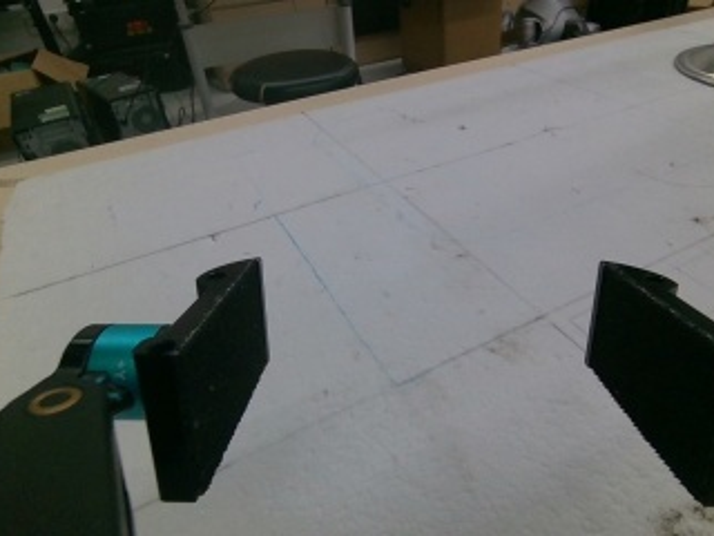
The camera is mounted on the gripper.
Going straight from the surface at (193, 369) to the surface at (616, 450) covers 128 millimetres.
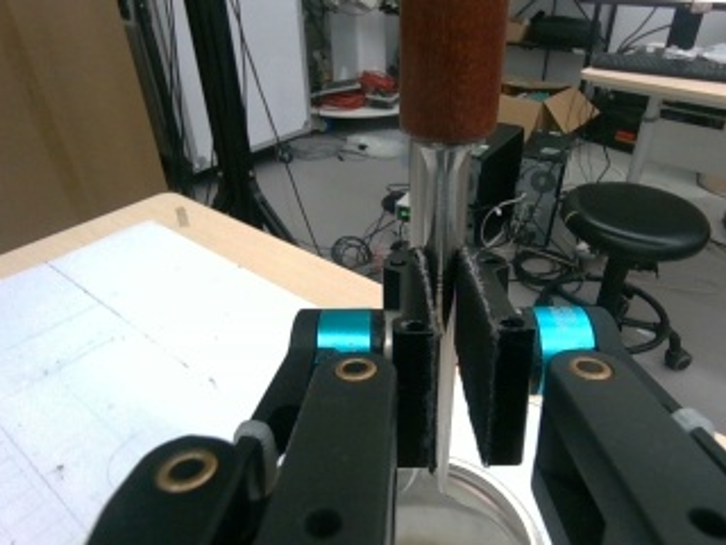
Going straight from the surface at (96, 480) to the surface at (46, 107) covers 1806 millimetres.
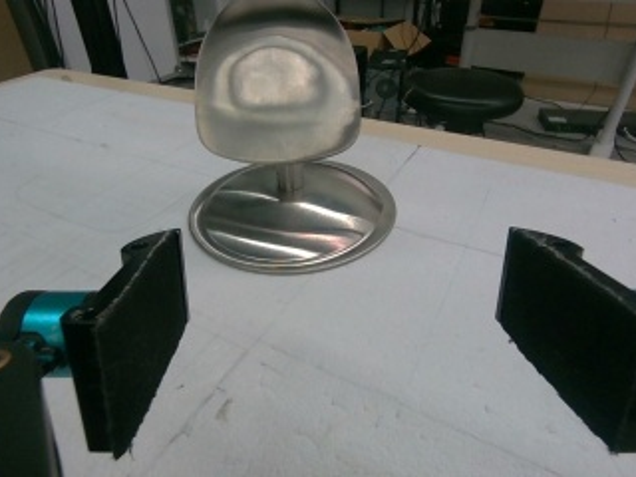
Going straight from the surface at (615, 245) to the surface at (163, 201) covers 309 millimetres.
